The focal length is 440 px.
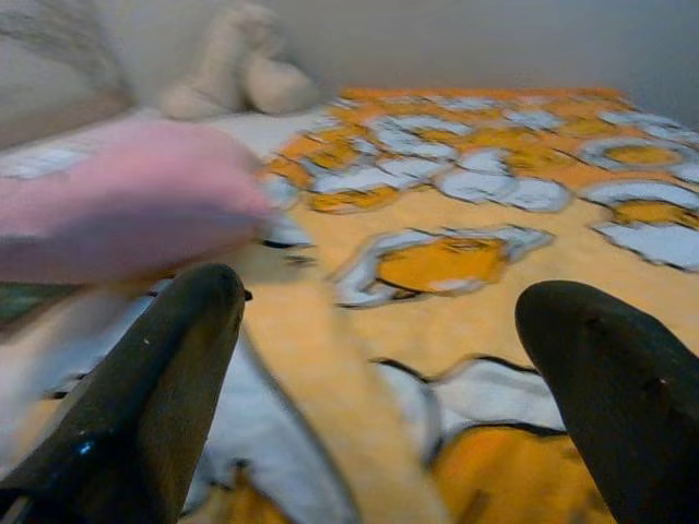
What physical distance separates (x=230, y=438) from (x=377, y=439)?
101mm

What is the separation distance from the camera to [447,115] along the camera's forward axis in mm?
1101

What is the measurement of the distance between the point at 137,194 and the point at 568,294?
33.0 cm

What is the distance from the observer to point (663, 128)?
2.912 feet

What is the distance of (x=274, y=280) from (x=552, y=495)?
26.0 centimetres

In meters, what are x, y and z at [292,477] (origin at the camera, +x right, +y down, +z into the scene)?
(-0.039, 0.144, 0.295)

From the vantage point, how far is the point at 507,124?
1.00m

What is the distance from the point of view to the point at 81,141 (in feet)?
1.32

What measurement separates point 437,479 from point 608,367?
262 mm

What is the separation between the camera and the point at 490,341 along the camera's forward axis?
367 millimetres

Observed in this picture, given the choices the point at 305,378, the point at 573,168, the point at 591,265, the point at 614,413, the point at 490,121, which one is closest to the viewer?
the point at 614,413

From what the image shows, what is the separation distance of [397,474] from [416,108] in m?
1.06

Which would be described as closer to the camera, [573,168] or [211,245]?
[211,245]

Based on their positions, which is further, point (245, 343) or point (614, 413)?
point (245, 343)

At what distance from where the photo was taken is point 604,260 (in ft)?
1.51

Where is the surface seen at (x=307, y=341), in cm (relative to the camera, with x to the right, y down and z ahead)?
(-3.3, 6.2, 34.0)

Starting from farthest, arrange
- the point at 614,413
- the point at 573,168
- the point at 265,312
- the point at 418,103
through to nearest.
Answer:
the point at 418,103 → the point at 573,168 → the point at 265,312 → the point at 614,413

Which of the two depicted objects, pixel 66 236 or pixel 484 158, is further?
pixel 484 158

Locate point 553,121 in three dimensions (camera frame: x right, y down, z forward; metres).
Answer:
(0.450, -0.309, 0.986)

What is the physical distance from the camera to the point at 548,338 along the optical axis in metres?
0.09

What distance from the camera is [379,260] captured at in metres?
0.48

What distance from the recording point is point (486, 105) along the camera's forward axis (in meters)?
1.18

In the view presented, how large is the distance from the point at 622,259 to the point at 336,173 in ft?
1.50
